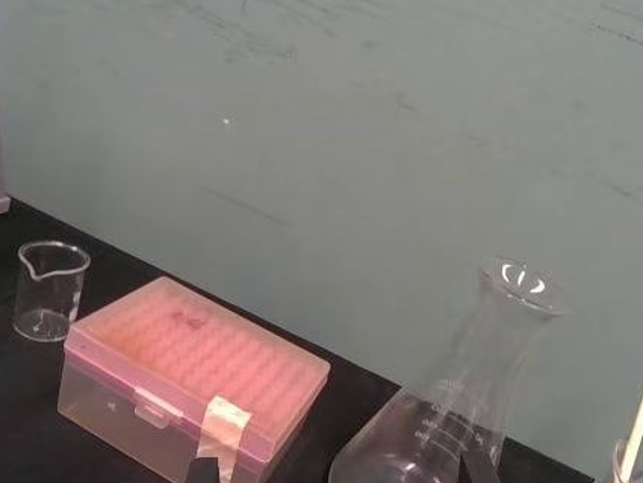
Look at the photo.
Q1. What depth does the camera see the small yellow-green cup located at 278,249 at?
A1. Small yellow-green cup not visible

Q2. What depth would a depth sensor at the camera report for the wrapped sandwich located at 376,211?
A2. Not in the image

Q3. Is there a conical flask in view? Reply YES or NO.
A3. YES

